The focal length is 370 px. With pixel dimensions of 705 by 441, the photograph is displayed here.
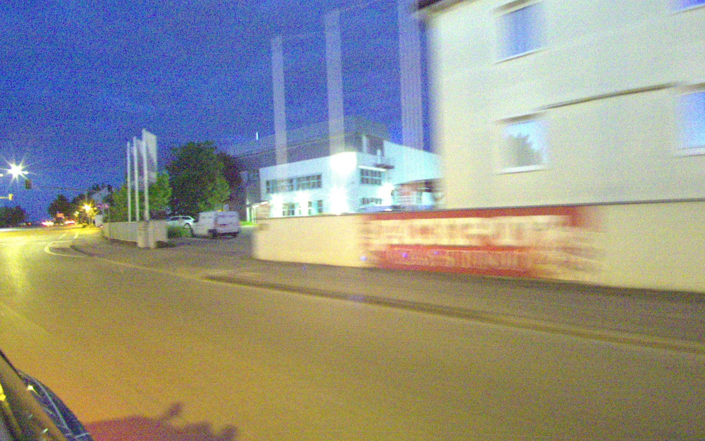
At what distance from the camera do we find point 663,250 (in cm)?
632

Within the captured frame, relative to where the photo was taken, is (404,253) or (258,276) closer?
(404,253)

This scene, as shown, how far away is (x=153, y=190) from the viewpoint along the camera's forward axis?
28.2 m

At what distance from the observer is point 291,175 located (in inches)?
2054

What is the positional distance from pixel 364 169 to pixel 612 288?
40.7 metres

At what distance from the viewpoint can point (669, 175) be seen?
8063 millimetres

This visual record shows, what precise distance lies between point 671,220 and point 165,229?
21029 mm

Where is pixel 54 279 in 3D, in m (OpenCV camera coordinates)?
(-9.42, 1.82, 11.54)

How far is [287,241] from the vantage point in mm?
11920

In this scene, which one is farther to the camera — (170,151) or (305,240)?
(170,151)

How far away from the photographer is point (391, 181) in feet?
170

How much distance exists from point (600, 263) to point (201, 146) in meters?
50.6

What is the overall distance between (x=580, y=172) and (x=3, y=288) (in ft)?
50.0

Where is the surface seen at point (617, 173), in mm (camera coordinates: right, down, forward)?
(6057, -1044, 8585)

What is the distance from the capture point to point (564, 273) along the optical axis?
7178mm

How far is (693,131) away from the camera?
26.3ft

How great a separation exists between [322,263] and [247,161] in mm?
51063

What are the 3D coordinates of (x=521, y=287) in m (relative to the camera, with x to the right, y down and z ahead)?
(3.34, 1.28, 7.42)

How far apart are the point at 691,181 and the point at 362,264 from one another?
291 inches

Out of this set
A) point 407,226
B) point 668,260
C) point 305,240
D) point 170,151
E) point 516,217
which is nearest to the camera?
point 668,260

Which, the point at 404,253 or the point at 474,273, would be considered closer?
the point at 474,273

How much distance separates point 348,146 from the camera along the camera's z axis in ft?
150

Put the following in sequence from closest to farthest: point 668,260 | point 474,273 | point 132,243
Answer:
1. point 668,260
2. point 474,273
3. point 132,243
